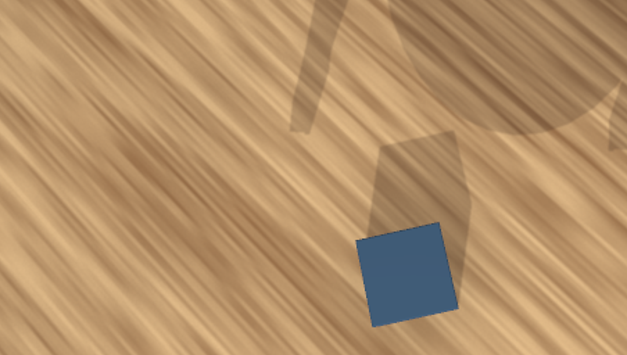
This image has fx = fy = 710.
Q1. From where the camera is, is point 246,144 the more distant one compared to the cube at 407,275?
A1. Yes

Q2. Distance of point 28,348 relative to the cube at 407,275 in mm?
A2. 117

Q3. Quick one: depth of point 58,40 in mm?
A3. 241

Q4. what depth is point 207,260 at
I need it in mm.
A4. 217

Q5. How far off is point 157,333 from whoever took this picture in mm?
A5. 216

Q6. Tell me the distance from the viewpoint to point 574,136. I need it in mm.
A6. 203

Q7. Quick one: depth of point 28,348 in mm?
A7. 222

